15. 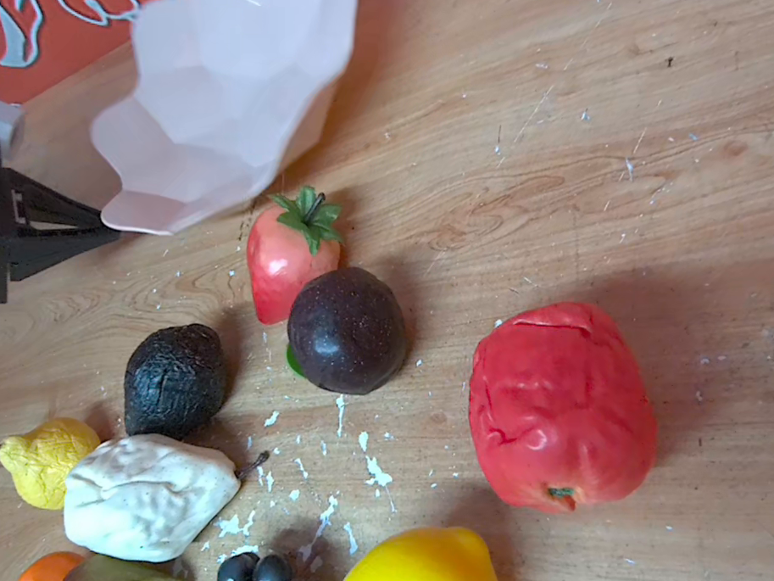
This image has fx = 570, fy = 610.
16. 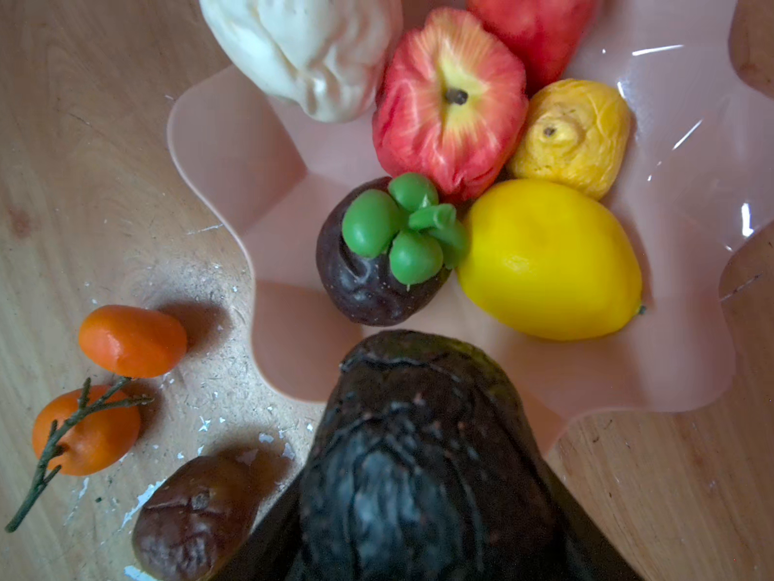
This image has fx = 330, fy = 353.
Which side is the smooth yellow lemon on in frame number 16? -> Right.
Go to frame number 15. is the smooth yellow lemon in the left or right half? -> Left.
